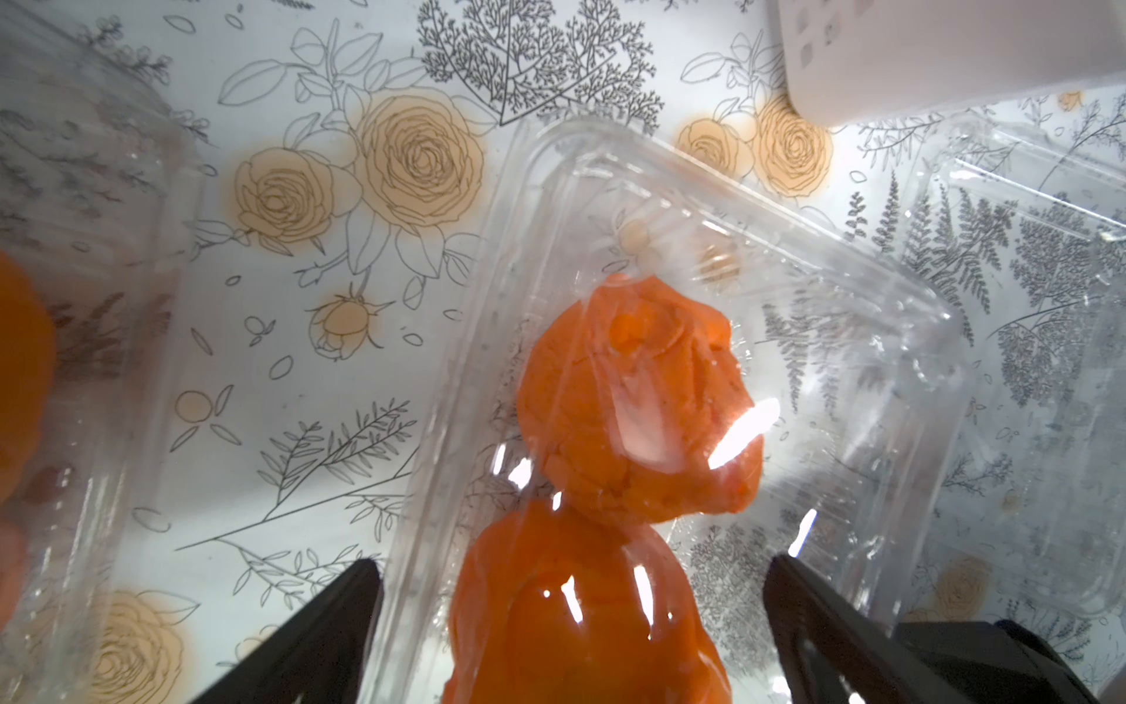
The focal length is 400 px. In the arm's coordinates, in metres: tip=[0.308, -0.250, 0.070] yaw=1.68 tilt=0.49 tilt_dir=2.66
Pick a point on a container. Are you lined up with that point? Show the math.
Container: at (99, 177)
Where the gripper would land: (528, 486)
Offset right in the picture ~ -0.118 m
Offset up in the picture ~ 0.093 m
Picture right, in the arm's axes = (cos(yaw), sin(yaw)) = (cos(1.68), sin(1.68)) = (-0.109, 0.994)
Picture up, in the arm's axes = (-sin(yaw), cos(yaw)) = (-0.994, -0.109)
Move = offset right * picture right + offset up * picture up = -0.118 * (-0.109, 0.994) + 0.093 * (-0.994, -0.109) = (-0.080, -0.127) m
New position = tip + move = (0.308, -0.250) + (-0.080, -0.127) = (0.228, -0.377) m
Distance to move = sqrt((-0.080)**2 + (-0.127)**2) = 0.150 m
Lined up (within 0.02 m)? 0.150 >= 0.02, so no
